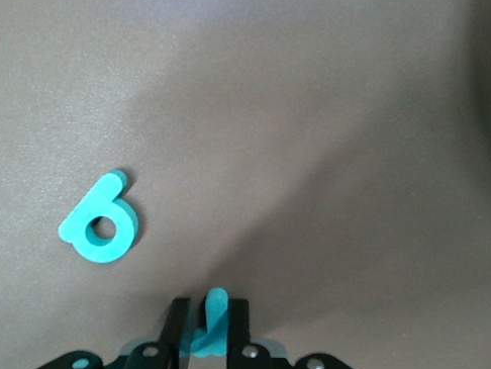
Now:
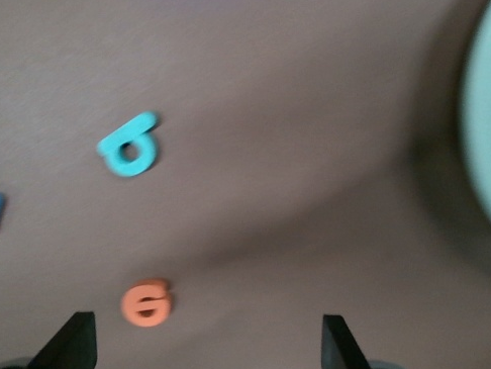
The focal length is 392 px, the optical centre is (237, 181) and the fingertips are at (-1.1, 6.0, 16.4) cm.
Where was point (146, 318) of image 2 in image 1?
out of view
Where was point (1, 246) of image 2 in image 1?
out of view
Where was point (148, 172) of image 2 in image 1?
[135, 248]
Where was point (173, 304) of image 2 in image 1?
out of view
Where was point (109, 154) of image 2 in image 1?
[78, 237]
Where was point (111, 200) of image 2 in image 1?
[98, 296]
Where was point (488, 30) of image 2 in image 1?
out of view
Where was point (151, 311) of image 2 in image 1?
out of view
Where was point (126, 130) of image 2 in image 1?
[91, 201]
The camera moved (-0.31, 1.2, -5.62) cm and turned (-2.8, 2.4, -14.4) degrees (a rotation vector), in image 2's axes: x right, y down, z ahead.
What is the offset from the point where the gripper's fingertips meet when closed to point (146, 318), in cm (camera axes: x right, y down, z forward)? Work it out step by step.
In image 1: out of view, so can't triangulate
Estimated depth: about 21.8 cm
Right of the camera = (x - centre x) * depth / focal length = (146 - 237) * 21.8 / 392 = -5.1 cm
Down from the camera = (y - centre y) * depth / focal length = (318 - 181) * 21.8 / 392 = 7.6 cm
From the fingertips = (right, down, depth) - fingertips = (-5.1, 7.6, 21.8) - (-1.1, 6.0, 16.4) = (-4.0, 1.6, 5.4) cm
Would closing now pinch that exact spot? no
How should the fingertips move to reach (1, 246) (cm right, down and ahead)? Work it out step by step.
In image 1: out of view, so can't triangulate
Estimated depth: about 21.6 cm
Right of the camera: about -13.2 cm
Down from the camera: about 3.6 cm
From the fingertips = (right, down, depth) - fingertips = (-13.2, 3.6, 21.6) - (-1.1, 6.0, 16.4) = (-12.1, -2.4, 5.2) cm
Would closing now pinch that exact spot? no
